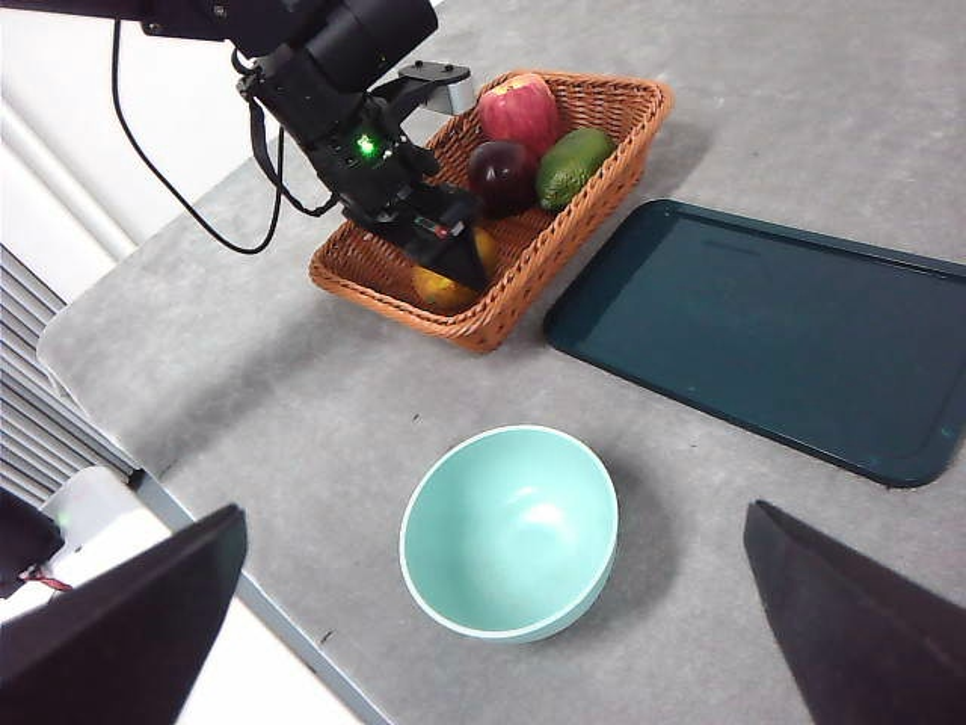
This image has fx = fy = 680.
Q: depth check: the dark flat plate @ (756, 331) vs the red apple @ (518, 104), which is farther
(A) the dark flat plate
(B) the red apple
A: B
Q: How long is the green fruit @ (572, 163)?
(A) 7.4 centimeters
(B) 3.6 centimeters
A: A
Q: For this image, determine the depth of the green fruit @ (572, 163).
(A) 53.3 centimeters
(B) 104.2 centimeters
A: A
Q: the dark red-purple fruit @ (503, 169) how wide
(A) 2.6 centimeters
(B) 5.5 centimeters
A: B
